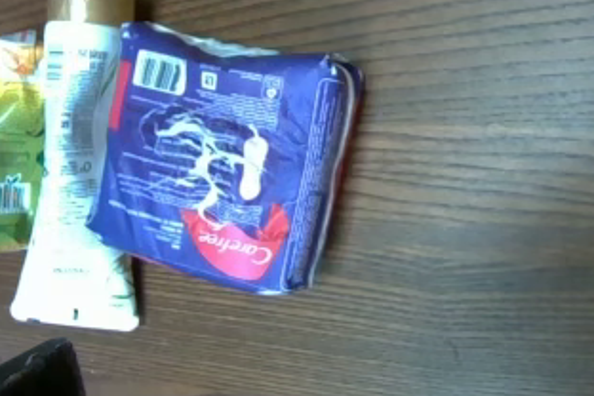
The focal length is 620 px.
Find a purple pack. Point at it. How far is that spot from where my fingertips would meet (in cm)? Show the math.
Where the fingertips would meet: pixel (375, 374), depth ≈ 9.5 cm
Purple pack: pixel (233, 113), depth ≈ 31.4 cm
Ahead = object depth − fingertip depth = 31.4 − 9.5 = 21.9 cm
Right of the fingertips ≈ -7.3 cm
Down from the fingertips ≈ -5.2 cm
Distance = √(ahead² + right² + down²) = √(21.9² + (-7.3)² + (-5.2)²) = 23.7 cm
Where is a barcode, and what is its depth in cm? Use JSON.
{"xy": [160, 73], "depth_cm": 32.6}
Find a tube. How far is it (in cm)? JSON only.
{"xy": [75, 282], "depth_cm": 37.3}
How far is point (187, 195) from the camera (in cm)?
32.1
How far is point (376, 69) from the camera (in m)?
0.353
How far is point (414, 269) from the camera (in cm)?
34.4
